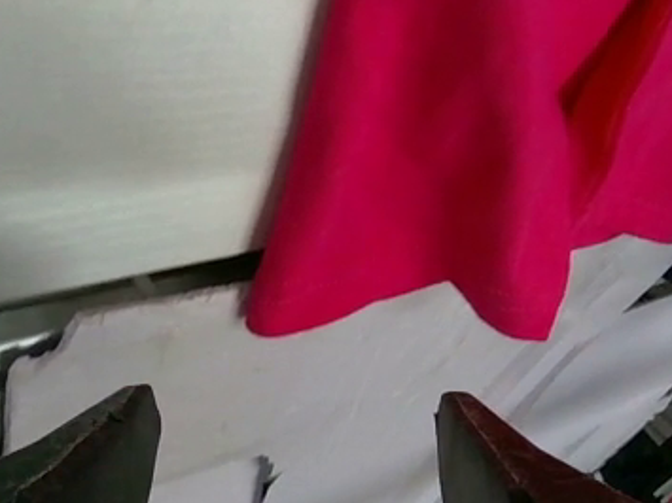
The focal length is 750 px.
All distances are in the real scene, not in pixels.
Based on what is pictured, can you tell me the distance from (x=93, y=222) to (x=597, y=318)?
35.0 centimetres

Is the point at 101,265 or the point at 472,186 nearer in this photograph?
the point at 101,265

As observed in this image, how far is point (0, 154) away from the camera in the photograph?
0.129 metres

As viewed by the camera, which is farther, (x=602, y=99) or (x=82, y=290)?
(x=602, y=99)

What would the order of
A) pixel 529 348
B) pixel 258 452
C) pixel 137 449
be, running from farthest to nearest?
pixel 529 348 > pixel 258 452 > pixel 137 449

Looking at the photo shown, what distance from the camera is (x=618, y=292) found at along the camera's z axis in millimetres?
416

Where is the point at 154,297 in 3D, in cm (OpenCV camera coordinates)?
(-4.5, 1.2, 18.2)

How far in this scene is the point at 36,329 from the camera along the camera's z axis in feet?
0.547

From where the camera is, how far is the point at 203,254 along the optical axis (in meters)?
0.182

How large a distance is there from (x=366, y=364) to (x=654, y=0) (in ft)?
0.504

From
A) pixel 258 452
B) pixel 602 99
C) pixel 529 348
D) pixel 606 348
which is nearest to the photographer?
pixel 602 99

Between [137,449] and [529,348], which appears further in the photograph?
[529,348]

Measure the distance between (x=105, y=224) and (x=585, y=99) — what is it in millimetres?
136

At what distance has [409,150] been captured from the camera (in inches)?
7.11

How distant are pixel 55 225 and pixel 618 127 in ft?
0.500

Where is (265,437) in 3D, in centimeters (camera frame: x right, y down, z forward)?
(-2.7, 7.2, 28.2)

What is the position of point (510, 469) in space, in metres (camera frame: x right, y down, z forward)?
(0.023, 0.029, 0.096)

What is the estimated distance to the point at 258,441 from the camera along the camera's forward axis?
27.9 cm

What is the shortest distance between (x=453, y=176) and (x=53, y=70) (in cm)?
10.0

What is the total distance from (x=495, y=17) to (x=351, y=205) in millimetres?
55

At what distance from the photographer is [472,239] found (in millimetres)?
206

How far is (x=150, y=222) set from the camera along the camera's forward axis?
16.3 cm

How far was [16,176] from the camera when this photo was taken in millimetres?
135
